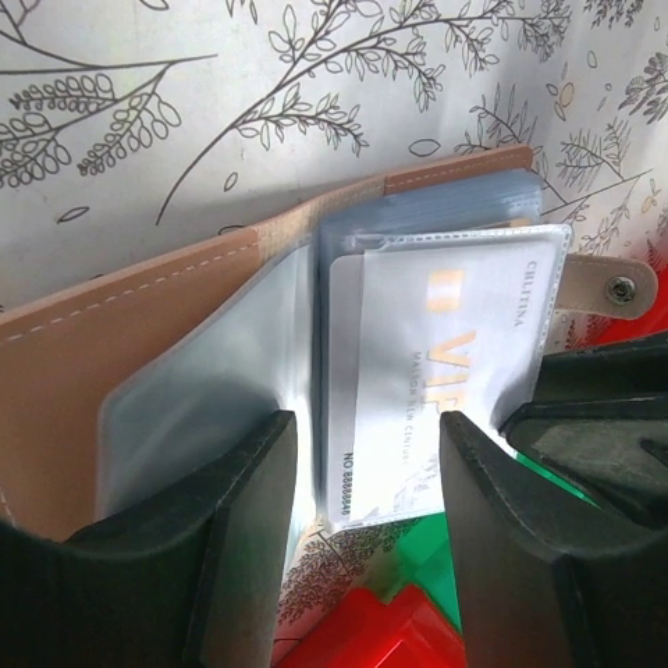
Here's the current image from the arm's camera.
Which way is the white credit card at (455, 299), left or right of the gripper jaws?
Confirmed: right.

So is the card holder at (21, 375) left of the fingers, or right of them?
Left, as far as I can tell.

